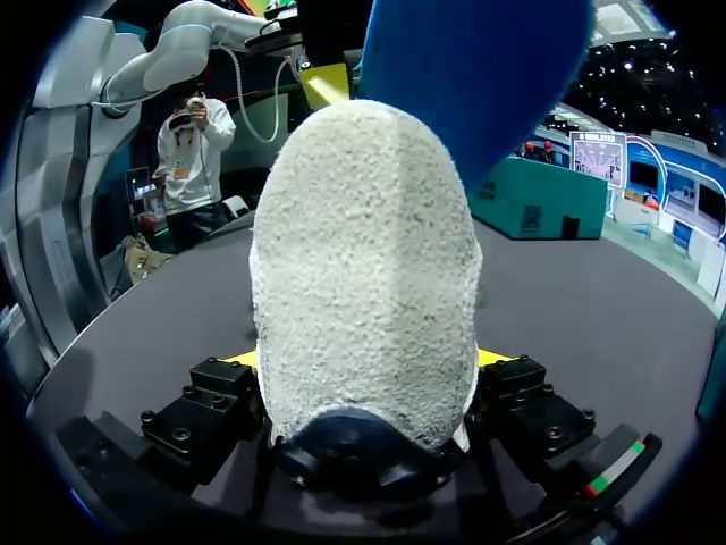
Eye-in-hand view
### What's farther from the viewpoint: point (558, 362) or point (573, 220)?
Point (573, 220).

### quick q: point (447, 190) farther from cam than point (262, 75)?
no

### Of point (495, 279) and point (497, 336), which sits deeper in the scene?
It's point (495, 279).

